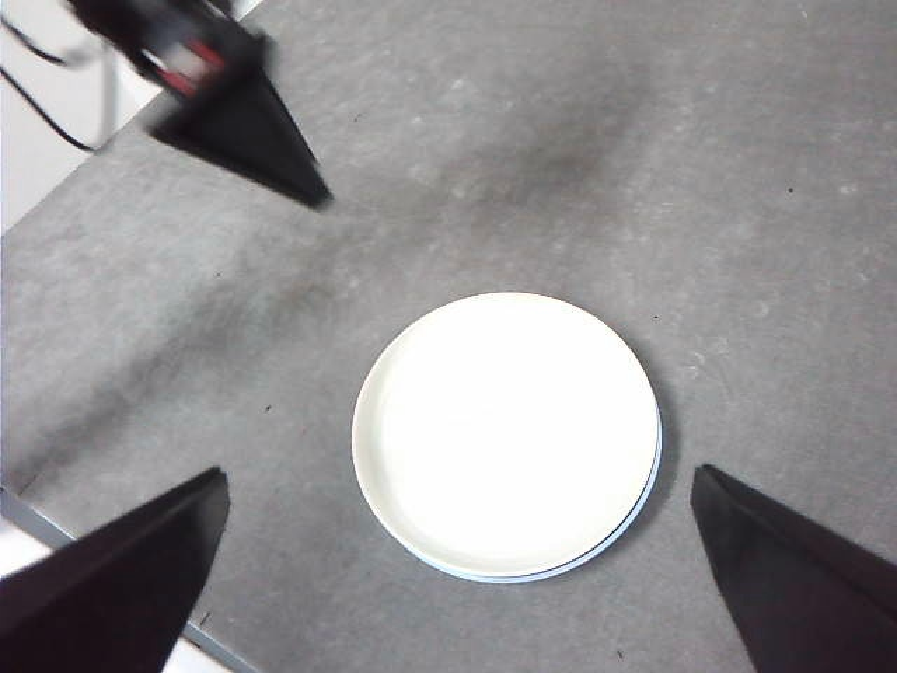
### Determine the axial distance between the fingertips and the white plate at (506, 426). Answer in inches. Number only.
11.3

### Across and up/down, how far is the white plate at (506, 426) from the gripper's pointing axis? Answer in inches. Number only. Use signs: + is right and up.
(1.3, -5.9)

